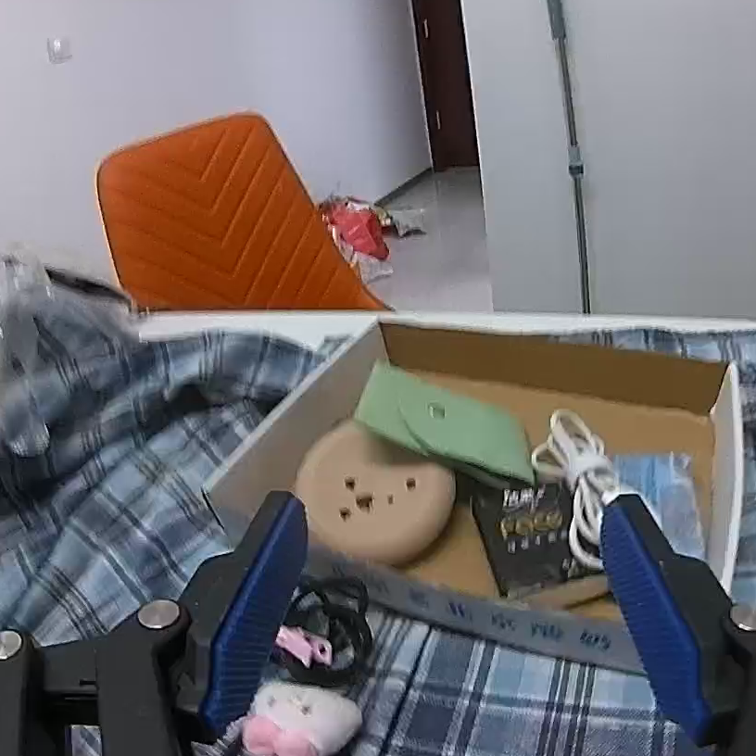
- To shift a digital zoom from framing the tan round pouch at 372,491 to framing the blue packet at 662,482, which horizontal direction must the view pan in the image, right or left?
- Right
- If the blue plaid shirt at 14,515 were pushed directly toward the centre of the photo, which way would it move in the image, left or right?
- Right
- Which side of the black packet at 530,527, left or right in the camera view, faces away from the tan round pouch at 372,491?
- Right
